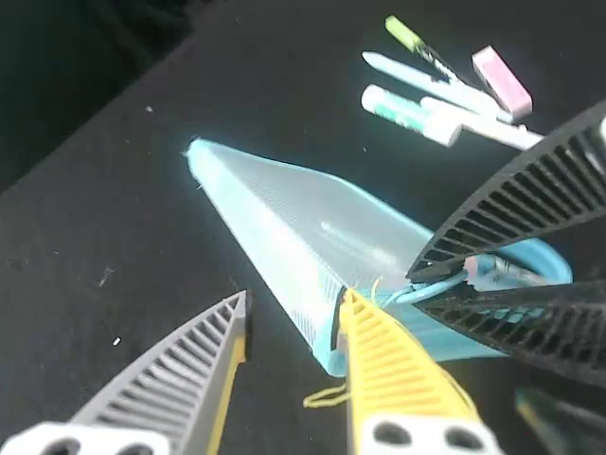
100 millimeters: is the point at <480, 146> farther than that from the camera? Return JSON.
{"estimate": true}

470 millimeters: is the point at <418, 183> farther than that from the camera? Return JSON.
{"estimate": false}

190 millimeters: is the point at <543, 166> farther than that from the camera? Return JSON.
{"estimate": false}

